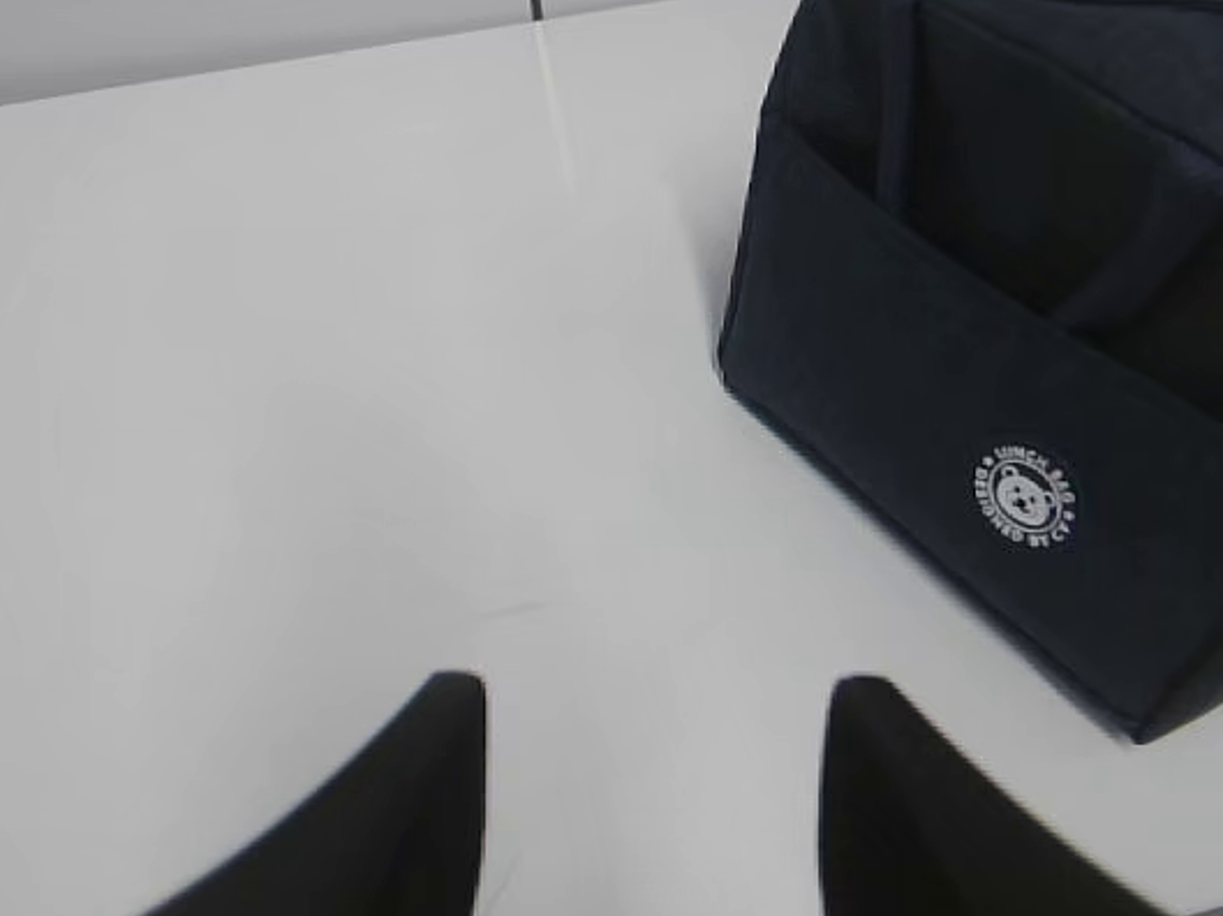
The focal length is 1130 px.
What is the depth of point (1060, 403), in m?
0.324
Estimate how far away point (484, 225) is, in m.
0.570
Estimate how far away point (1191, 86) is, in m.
0.277
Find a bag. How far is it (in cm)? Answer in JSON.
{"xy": [1050, 299], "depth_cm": 31.9}
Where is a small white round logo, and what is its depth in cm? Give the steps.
Location: (1025, 493)
Endpoints: (986, 456), (1066, 536)
Size in the image = √((1066 - 986)² + (536 - 456)²) = 113 px
Actual size ≈ 3.3 cm
Depth = focal length · actual size / size in the image = 1130 · 3.3 / 113 = 33.0 cm
